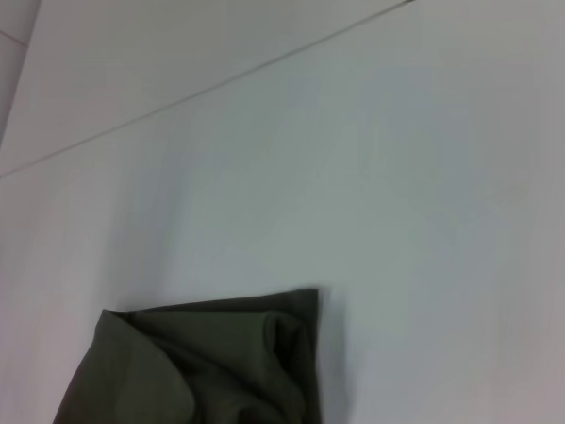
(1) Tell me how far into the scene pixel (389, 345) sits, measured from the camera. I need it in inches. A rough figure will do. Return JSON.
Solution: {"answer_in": 12}
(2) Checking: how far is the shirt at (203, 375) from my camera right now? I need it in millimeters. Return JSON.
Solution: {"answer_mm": 368}
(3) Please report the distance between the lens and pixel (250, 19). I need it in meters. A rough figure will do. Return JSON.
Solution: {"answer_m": 0.52}
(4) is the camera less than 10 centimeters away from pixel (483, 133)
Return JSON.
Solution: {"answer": false}
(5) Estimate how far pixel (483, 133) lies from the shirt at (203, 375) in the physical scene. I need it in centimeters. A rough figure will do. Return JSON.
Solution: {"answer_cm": 23}
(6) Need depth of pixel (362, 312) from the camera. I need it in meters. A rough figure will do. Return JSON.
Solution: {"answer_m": 0.33}
